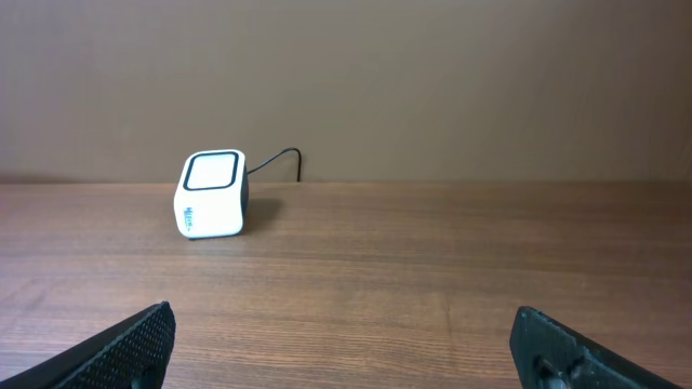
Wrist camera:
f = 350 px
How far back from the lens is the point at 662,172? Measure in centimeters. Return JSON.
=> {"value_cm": 58.8}
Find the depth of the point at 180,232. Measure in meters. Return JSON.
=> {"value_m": 0.503}
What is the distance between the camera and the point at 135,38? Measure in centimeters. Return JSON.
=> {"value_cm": 56.7}
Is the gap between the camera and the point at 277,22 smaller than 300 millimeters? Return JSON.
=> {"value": false}
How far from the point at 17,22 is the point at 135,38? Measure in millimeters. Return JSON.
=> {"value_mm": 197}
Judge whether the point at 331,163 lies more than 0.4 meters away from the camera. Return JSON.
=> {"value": true}
